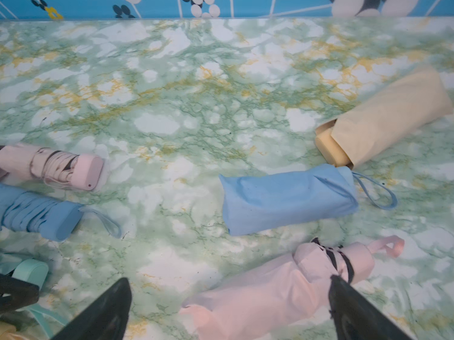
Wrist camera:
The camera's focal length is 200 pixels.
Sorting by position in the frame with the highest in the image listed first, which of the blue sleeve near (287, 200) or the beige sleeve near (388, 115) comes first?
Answer:
the beige sleeve
If a laser pointer held at the beige sleeve near (388, 115) put its dot on the pink sleeve near (262, 300), in which direction across the image was it shining, left or right?
Answer:
left
If a robot told to pick up whichever of the beige sleeve near (388, 115) or the pink umbrella near (48, 166) is on the right grabbed the wrong one, which did it grab?
Answer:
the pink umbrella
In a 1x2 grid whose cells are indexed by decreasing x, which cell contains the pink umbrella near (48, 166), column 1 or column 0?
Answer:
column 1
Scanning upward from the bottom edge of the image, which of the pink sleeve near (262, 300) or the beige sleeve near (388, 115) do you hit first?
Answer:
the pink sleeve
Would a stick that only spans the distance from the camera to the pink sleeve near (262, 300) be long enough to touch the pink umbrella near (48, 166) from the camera?
Answer:
no
